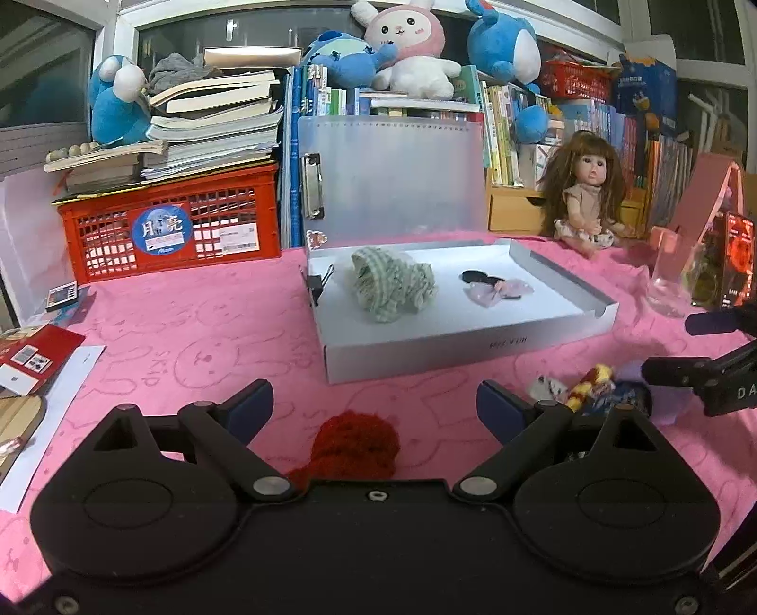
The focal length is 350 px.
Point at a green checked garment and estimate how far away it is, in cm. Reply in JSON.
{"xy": [392, 286], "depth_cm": 32.5}
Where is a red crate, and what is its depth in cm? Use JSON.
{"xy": [170, 227], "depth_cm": 46.4}
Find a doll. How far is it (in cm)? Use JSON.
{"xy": [589, 194], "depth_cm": 56.2}
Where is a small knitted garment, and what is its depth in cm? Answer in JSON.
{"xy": [352, 443], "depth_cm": 15.7}
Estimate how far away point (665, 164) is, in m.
0.625
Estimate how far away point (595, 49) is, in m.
0.680
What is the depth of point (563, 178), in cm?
57.5
